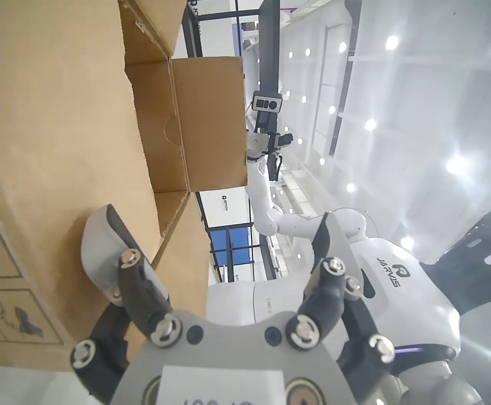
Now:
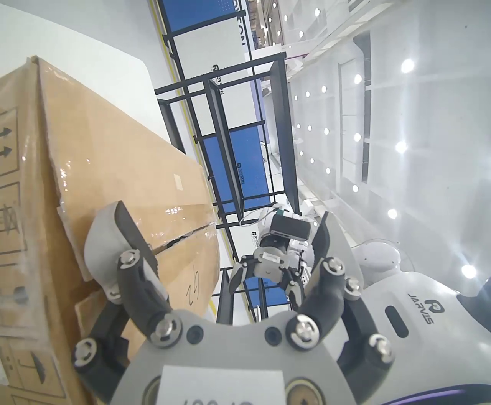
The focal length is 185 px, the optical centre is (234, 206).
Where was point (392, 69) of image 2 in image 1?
[377, 43]
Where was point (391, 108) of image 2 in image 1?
[368, 84]
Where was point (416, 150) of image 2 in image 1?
[383, 130]
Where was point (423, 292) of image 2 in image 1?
[390, 257]
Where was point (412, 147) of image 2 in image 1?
[380, 126]
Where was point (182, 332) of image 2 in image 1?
on the gripper
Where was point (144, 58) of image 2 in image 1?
out of view
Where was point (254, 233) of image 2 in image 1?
[224, 197]
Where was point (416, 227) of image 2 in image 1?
[369, 201]
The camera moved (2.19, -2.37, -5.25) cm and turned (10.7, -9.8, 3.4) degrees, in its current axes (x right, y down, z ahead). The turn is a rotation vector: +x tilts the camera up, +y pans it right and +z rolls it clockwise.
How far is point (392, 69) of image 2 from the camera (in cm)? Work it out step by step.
In image 1: (377, 43)
Lens distortion: too large to triangulate
Depth by eye ≈ 326.0 cm
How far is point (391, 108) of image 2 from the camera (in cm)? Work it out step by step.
In image 1: (368, 84)
Lens distortion: too large to triangulate
Depth by eye ≈ 349.4 cm
